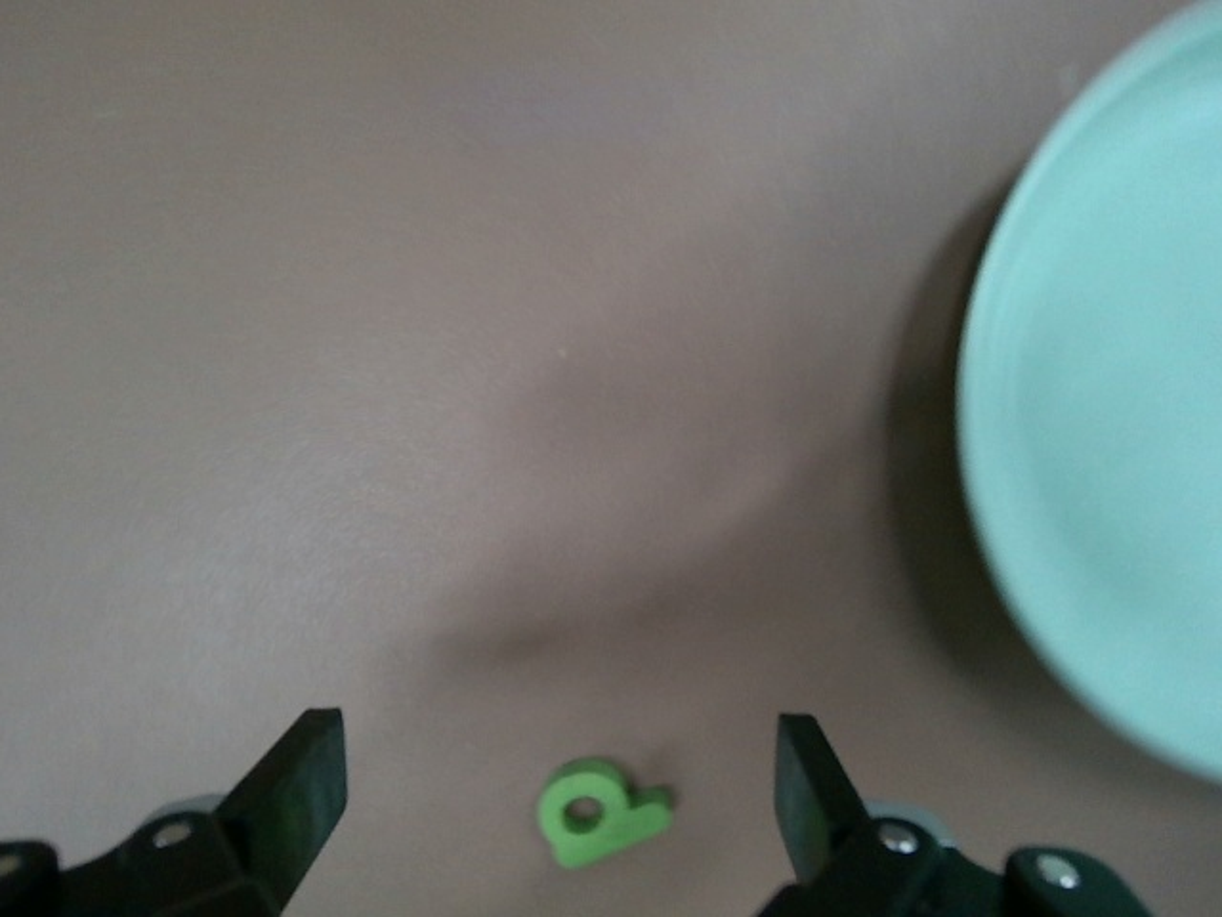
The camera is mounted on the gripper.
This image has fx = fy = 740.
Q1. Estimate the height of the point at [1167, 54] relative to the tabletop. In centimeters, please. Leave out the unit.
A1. 2.5

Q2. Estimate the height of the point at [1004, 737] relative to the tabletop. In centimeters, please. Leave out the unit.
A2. 0.0

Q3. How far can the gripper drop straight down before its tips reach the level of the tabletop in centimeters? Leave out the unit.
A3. 4.0

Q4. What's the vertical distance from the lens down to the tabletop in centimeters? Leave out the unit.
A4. 20.1

